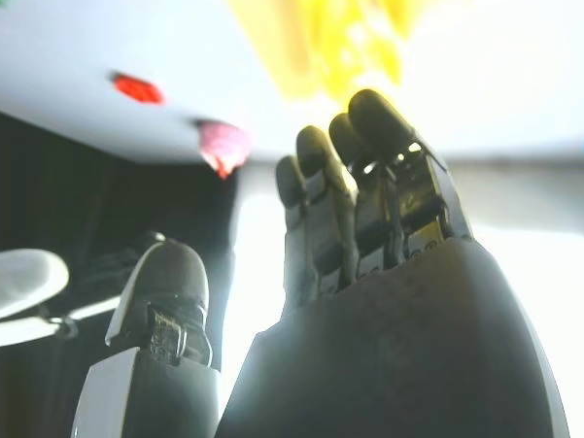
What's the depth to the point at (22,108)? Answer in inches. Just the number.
21.1
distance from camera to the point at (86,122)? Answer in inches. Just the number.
22.3
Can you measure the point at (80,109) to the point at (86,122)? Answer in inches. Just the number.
2.6
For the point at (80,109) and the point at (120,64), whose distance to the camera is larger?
point at (80,109)
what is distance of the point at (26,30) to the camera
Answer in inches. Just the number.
12.9
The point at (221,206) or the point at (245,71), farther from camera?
point at (221,206)
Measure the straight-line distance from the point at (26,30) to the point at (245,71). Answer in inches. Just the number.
8.4
